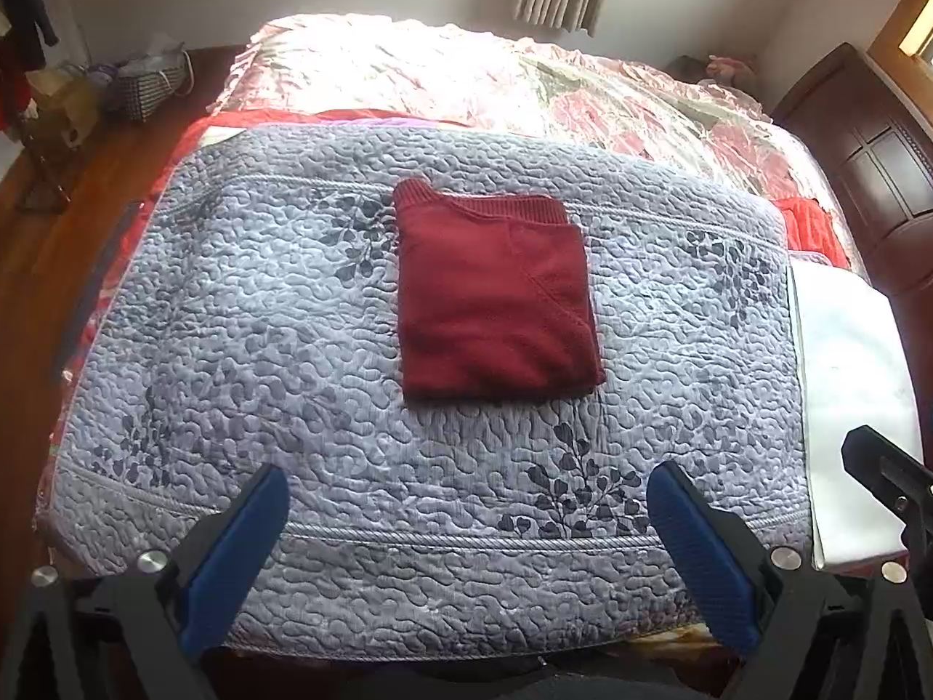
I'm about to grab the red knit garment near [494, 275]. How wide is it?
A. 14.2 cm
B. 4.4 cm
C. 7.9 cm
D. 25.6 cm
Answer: D
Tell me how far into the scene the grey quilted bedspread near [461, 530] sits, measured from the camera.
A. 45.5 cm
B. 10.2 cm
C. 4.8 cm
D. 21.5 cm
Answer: A
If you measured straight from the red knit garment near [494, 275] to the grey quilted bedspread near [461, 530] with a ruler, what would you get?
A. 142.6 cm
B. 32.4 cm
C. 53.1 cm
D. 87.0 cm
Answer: B
